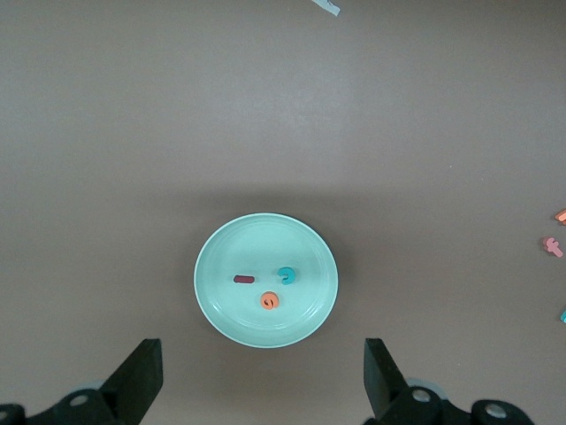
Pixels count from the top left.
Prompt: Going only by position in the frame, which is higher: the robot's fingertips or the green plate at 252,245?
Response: the green plate at 252,245

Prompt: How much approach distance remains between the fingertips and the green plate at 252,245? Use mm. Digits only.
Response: 317

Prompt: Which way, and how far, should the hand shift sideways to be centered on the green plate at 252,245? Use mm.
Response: 37 to the left

